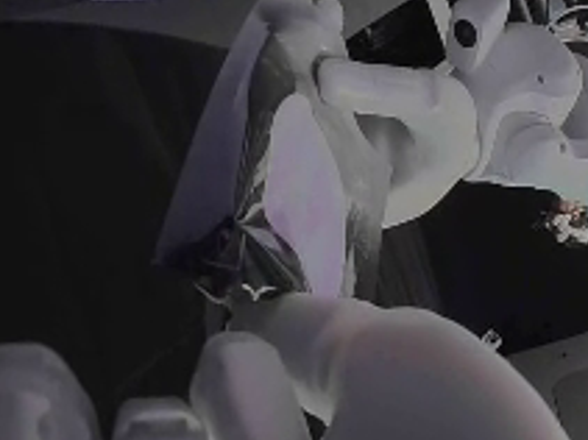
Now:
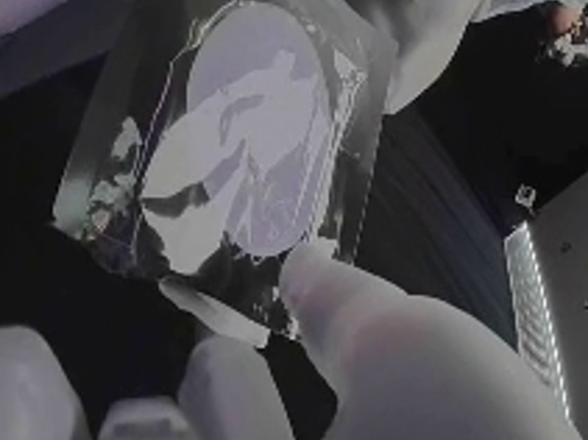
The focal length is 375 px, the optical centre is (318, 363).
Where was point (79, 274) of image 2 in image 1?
[63, 218]
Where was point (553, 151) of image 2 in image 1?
[526, 312]
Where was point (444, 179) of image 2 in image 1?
[419, 295]
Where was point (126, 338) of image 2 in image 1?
[86, 299]
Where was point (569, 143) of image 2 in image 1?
[543, 311]
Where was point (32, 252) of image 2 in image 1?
[29, 174]
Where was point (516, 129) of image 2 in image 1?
[499, 278]
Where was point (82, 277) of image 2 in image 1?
[65, 222]
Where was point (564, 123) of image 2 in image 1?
[543, 291]
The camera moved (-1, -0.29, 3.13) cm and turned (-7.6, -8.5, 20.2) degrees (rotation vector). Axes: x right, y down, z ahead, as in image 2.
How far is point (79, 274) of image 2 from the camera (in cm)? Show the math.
Match in image 1: (63, 218)
Lens distortion: too large to triangulate
Depth ≈ 55.0 cm
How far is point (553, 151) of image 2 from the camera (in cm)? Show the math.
Match in image 1: (526, 312)
Lens distortion: too large to triangulate
Depth ≈ 226.6 cm
